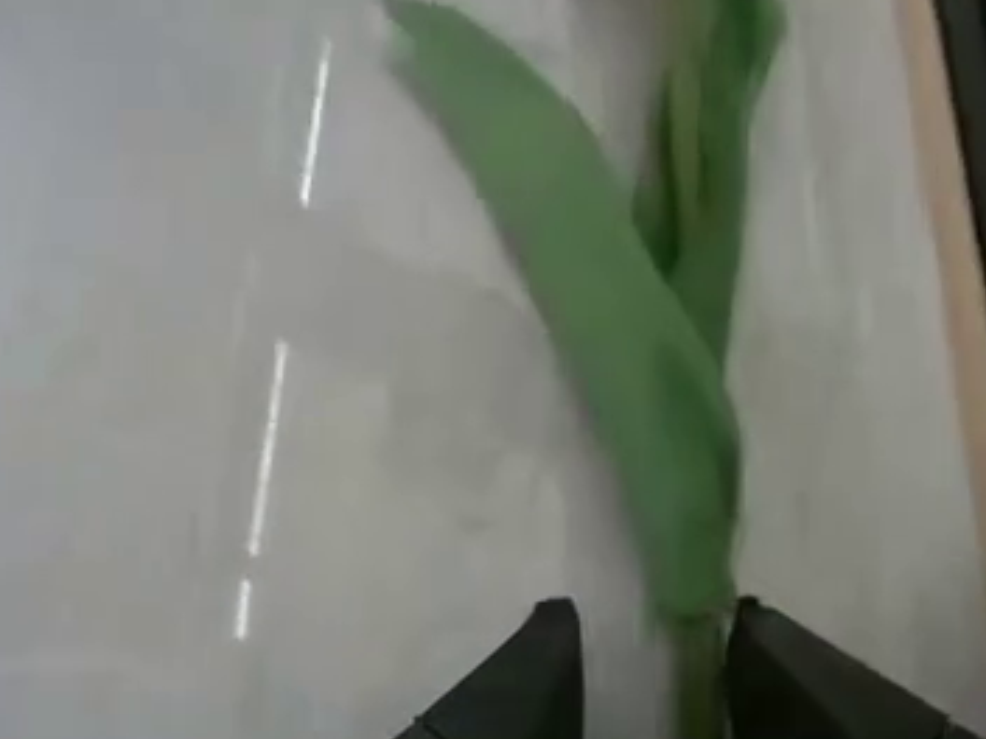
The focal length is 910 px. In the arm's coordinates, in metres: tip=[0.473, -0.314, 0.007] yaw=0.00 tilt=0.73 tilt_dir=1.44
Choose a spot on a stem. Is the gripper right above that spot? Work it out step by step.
Stem: pixel (693, 718)
Going straight down, the gripper lands at: (653, 649)
Gap right in the image ≈ 0.004 m
Gap up in the image ≈ -0.008 m
Image right, in the arm's axes = (cos(yaw), sin(yaw)) = (cos(0.00), sin(0.00)) = (1.000, 0.000)
Image up, in the arm's axes = (-sin(yaw), cos(yaw)) = (0.000, 1.000)
Move = gap right × image right + gap up × image up = 0.004 × (1.000, 0.000) + (-0.008) × (0.000, 1.000) = (0.004, -0.008) m
New position = tip + move = (0.473, -0.314) + (0.004, -0.008) = (0.477, -0.322) m
Distance to move = √(0.004² + (-0.008)²) = 0.009 m
Lined up (within 0.02 m)? 0.009 < 0.02, so yes
